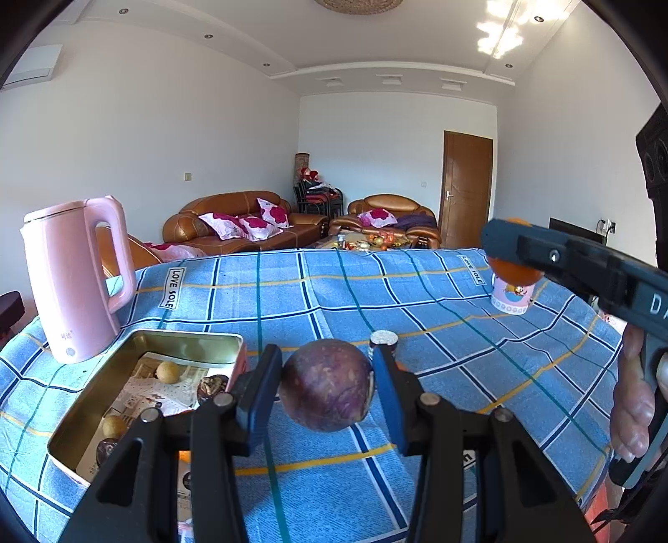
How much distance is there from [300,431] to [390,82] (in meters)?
4.519

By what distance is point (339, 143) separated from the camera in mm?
4012

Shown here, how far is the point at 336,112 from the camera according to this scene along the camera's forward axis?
382.2 cm

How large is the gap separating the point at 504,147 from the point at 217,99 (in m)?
4.231

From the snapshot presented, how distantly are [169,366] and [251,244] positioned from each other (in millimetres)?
2026

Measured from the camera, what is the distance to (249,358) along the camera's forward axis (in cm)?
28.4

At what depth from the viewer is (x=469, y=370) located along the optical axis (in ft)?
0.871

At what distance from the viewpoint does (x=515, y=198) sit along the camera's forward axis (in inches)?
110.44

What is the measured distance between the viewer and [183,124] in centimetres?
200.8

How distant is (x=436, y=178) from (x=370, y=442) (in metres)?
4.420

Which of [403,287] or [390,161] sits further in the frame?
[390,161]

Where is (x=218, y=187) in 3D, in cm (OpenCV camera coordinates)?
(-131.6, -119.3, 275.4)

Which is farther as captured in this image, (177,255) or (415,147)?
(415,147)

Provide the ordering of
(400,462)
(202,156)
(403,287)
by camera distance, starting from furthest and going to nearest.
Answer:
1. (202,156)
2. (403,287)
3. (400,462)

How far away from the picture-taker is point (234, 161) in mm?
2896

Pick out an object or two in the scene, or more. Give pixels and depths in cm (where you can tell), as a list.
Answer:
- purple passion fruit [326,384]: 10.5 cm
- open gold tin [138,384]: 21.5 cm
- pink kettle [75,275]
- blue checked cloth [439,334]: 34.2 cm
- small jar [384,339]

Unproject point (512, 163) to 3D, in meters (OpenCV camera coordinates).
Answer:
(2.782, -1.833, 2.752)

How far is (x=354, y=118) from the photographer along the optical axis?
3770 mm
